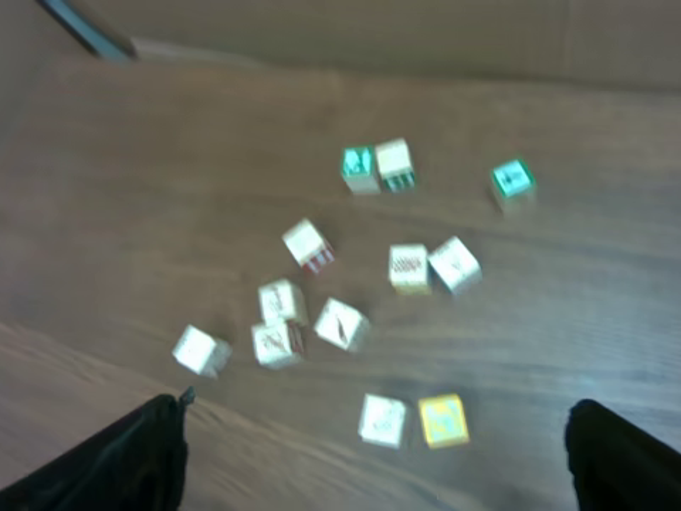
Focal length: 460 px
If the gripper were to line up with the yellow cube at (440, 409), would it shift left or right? Right
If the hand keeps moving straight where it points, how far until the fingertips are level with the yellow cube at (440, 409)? About 18.5 centimetres
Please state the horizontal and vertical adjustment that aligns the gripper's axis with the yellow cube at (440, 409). Right: 3.7 centimetres and down: 17.0 centimetres
